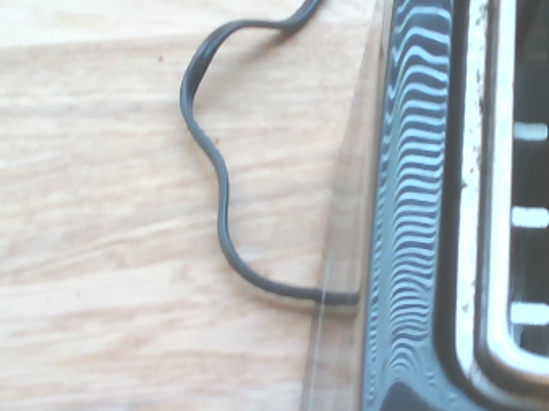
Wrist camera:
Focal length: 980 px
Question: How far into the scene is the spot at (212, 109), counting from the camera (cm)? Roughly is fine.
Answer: 36 cm.

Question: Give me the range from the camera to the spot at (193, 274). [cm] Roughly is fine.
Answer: Estimated at 32 cm.

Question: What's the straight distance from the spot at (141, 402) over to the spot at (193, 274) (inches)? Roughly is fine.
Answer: Around 2 in, point to point.

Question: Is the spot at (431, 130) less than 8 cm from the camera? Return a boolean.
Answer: False

